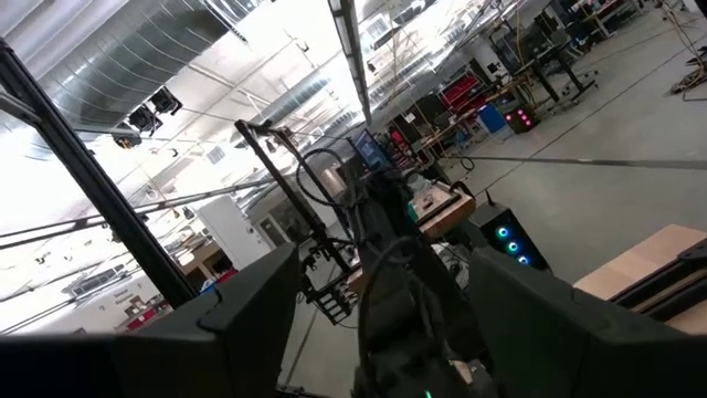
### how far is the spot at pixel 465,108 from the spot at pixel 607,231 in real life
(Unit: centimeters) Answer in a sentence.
Taking depth into account, the spot at pixel 607,231 and the spot at pixel 465,108 are 352.9 cm apart.

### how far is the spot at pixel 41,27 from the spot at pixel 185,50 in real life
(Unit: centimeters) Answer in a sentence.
Taking depth into account, the spot at pixel 185,50 and the spot at pixel 41,27 are 84.0 cm apart.

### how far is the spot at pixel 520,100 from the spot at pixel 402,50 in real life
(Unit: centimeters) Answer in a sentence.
Taking depth into account, the spot at pixel 402,50 and the spot at pixel 520,100 are 183.2 cm apart.

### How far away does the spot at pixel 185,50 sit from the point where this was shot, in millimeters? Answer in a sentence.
The spot at pixel 185,50 has a depth from the camera of 2446 mm.

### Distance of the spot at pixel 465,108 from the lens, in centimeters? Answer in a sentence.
Along the camera's viewing axis, the spot at pixel 465,108 is 537.0 cm out.

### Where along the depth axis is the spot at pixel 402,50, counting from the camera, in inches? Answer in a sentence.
From where the picture was taken, the spot at pixel 402,50 is about 200.5 in away.

